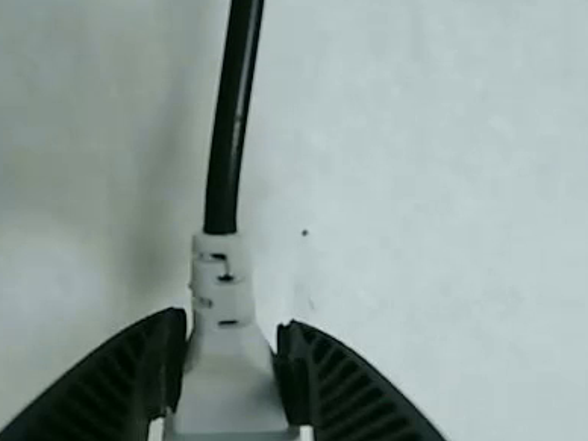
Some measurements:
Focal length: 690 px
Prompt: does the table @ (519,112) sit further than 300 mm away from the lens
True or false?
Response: False

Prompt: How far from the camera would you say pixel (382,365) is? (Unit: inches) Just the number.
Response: 6.2

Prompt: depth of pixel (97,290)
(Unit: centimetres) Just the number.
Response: 14.4

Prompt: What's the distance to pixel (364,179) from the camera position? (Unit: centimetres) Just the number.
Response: 13.8

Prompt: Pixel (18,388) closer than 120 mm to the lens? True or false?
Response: False

